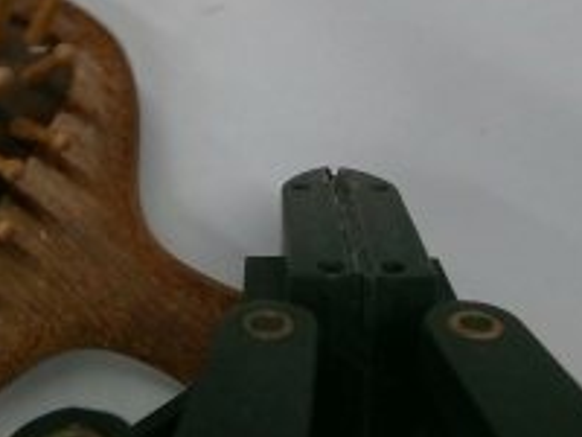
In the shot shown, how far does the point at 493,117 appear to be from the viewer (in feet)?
0.437

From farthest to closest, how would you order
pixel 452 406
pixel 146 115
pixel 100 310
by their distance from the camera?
pixel 146 115, pixel 100 310, pixel 452 406

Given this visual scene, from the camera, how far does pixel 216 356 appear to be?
6.5 cm

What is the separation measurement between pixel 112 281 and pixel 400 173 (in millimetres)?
63

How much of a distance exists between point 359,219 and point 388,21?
0.065m

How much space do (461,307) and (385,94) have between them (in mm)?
70

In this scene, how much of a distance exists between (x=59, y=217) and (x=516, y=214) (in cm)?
8.8

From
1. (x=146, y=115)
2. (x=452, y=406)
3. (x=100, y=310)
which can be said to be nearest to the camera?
(x=452, y=406)

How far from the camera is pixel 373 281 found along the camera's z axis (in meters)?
0.076

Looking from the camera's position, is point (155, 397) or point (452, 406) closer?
point (452, 406)

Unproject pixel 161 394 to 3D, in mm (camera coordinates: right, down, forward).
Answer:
(-19, 26, 96)

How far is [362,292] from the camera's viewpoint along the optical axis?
3.02 inches

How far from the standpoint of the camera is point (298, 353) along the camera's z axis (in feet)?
0.214

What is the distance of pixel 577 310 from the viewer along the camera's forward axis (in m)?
0.127

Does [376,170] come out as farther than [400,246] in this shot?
Yes

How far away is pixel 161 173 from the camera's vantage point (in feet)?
0.399

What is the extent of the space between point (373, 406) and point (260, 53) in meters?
0.077

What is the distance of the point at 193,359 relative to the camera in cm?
9.3

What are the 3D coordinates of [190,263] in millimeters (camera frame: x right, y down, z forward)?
(-17, 8, 107)

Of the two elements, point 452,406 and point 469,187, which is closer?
point 452,406

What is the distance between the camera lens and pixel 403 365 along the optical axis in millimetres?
79

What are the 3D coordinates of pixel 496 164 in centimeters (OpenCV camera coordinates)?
(4.2, -1.1, 13.1)
